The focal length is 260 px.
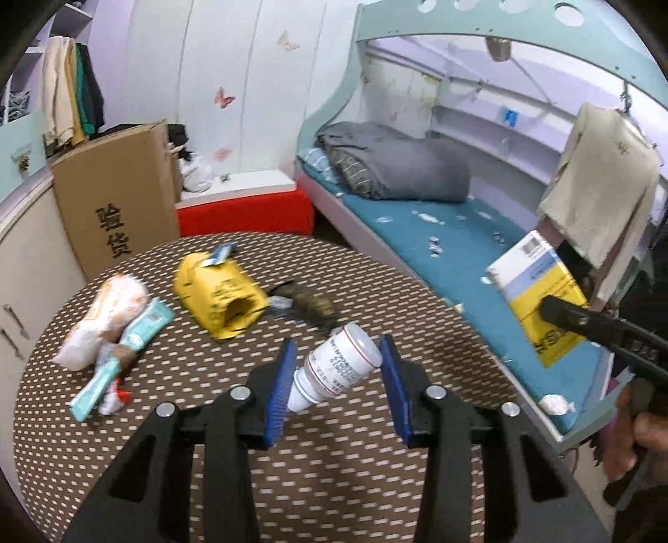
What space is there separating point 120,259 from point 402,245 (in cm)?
111.7

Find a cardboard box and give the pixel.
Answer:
(113, 196)

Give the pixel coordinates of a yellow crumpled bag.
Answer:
[221,297]

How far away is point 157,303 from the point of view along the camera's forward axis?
220 millimetres

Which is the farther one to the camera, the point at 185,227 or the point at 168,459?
the point at 185,227

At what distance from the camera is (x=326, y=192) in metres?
1.332

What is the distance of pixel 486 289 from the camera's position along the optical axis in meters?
0.810

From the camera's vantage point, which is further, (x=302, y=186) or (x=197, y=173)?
(x=302, y=186)

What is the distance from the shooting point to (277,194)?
1345 millimetres

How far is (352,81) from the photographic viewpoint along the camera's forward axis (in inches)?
52.75

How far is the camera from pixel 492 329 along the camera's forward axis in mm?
658

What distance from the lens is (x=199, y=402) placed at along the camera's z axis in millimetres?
170

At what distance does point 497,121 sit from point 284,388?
198.9 cm

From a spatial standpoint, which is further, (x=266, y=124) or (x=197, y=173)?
(x=266, y=124)

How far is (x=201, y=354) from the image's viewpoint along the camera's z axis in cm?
20.4

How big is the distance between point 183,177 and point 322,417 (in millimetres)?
1376

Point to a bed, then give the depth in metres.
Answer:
(459,234), 1.123 metres

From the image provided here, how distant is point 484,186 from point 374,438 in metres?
1.996

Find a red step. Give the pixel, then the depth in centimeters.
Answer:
[246,209], 128.3 centimeters

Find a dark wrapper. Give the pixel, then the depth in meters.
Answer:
[309, 301], 0.249 meters

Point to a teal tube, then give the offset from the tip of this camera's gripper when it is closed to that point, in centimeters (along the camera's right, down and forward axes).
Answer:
[125, 351], offset (-18.4, 2.9, 3.2)

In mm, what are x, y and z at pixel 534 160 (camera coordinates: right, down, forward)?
(1294, -771, 1161)

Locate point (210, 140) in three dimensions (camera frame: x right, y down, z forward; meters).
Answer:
(-0.748, -0.822, 1.231)
